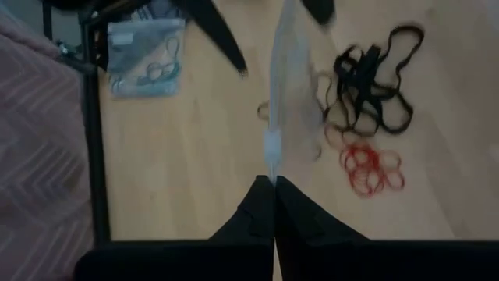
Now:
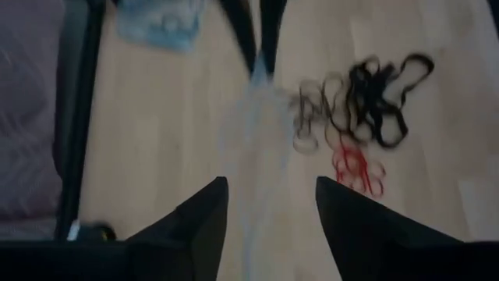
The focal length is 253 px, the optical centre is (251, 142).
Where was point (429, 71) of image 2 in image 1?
[420, 39]
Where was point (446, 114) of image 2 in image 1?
[453, 79]
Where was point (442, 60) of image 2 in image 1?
[432, 23]
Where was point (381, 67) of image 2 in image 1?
[365, 51]
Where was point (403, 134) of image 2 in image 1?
[410, 114]
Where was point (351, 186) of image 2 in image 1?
[366, 183]
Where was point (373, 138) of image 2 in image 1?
[377, 127]
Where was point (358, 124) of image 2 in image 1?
[357, 117]
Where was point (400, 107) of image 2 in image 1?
[397, 86]
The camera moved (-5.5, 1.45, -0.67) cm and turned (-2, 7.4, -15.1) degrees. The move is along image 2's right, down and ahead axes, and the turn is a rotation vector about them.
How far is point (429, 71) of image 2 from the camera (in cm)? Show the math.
Match in image 1: (420, 39)
Lens distortion: small
Corrected for the turn = (420, 39) rotated by (2, -7.4, 15.1) degrees = (398, 78)
Disparity in x = 398 - 429 = -31 px
Pixels from centre = 398 - 251 = 147 px
Depth = (focal length · move right - pixels from centre · move ahead) / disparity = (253 · (-5.5) - 147 · (-0.67)) / (-31) = (-1391.5 - (-98.49)) / (-31) = -1293.01 / (-31) = 41.7 cm
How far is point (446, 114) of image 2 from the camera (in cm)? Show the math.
Match in image 1: (453, 79)
Lens distortion: small
Corrected for the turn = (453, 79) rotated by (2, -7.4, 15.1) degrees = (415, 122)
Disparity in x = 415 - 446 = -31 px
Pixels from centre = 415 - 251 = 164 px
Depth = (focal length · move right - pixels from centre · move ahead) / disparity = (253 · (-5.5) - 164 · (-0.67)) / (-31) = (-1391.5 - (-109.88)) / (-31) = -1281.62 / (-31) = 41.3 cm
